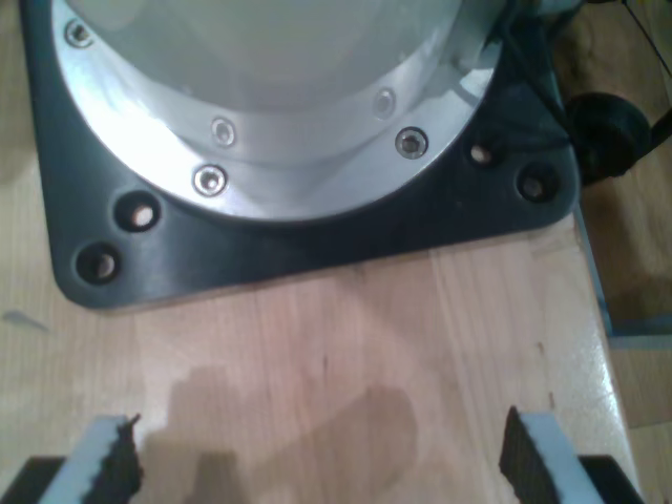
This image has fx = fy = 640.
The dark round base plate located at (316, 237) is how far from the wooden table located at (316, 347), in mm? about 30 mm
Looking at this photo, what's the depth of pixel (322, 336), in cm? about 17.5 cm
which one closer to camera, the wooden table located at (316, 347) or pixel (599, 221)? the wooden table located at (316, 347)
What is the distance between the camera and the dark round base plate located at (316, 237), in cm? about 17.4 cm
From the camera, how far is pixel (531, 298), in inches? about 6.9 in
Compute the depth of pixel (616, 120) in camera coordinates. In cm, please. about 17.4 cm
